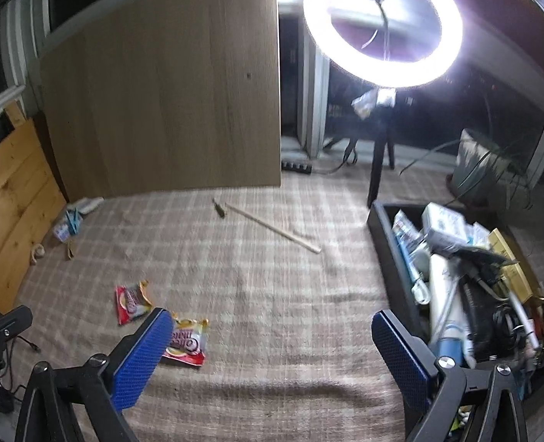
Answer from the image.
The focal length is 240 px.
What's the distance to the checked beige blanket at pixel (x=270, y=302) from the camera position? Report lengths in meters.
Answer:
~0.289 m
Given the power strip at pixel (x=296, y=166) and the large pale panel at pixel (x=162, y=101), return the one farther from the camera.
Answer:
the power strip
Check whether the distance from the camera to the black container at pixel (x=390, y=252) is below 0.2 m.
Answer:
no
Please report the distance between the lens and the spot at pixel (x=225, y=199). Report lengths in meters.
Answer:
~0.436 m
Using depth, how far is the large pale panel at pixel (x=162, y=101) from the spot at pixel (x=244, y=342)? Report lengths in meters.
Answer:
~0.435 m
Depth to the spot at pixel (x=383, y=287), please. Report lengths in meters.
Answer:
~0.291 m
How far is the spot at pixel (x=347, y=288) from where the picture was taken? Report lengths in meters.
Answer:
~0.295 m
